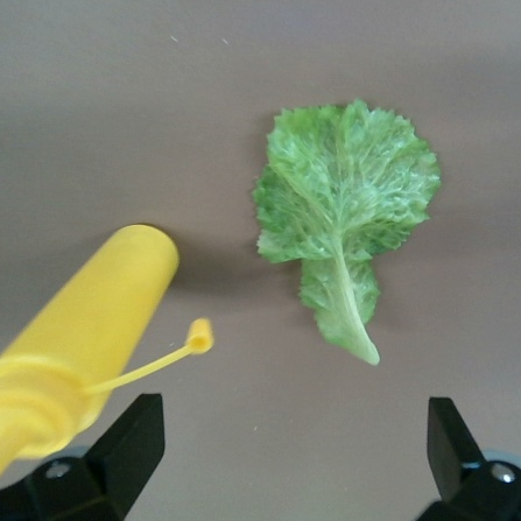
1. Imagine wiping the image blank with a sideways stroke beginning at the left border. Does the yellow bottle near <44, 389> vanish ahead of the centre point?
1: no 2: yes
2: yes
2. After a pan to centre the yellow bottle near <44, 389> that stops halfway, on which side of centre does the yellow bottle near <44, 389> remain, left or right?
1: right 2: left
2: left
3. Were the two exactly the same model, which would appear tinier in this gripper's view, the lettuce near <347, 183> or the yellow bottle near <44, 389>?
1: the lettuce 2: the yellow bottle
1: the lettuce
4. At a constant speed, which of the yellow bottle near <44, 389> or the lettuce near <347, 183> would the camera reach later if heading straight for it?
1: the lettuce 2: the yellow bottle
1: the lettuce
